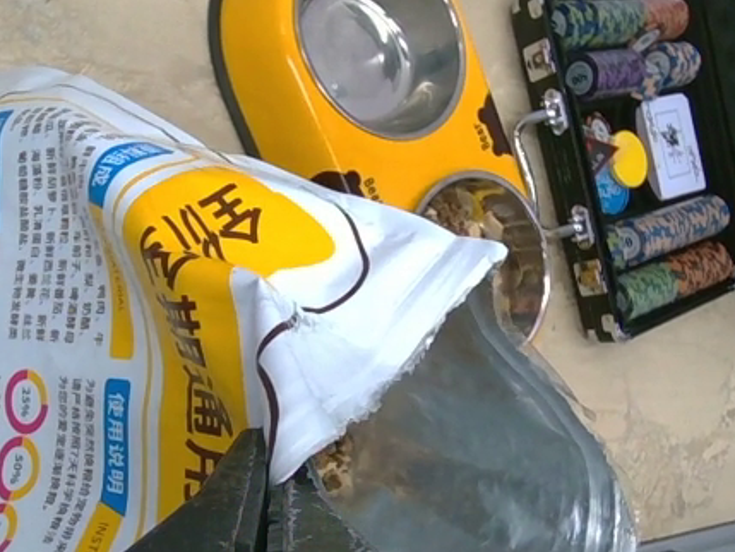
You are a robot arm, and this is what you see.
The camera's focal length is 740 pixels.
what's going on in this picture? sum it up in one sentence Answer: a dark gripper is holding an open bag with chinese writing on it over a yellow double pet bowl, with an open black case of poker chips beside it.
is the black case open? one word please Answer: yes
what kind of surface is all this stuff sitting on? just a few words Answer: a beige, stone-like surface
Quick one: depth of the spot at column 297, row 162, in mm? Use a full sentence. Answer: The spot at column 297, row 162 has a depth from the camera of 472 mm.
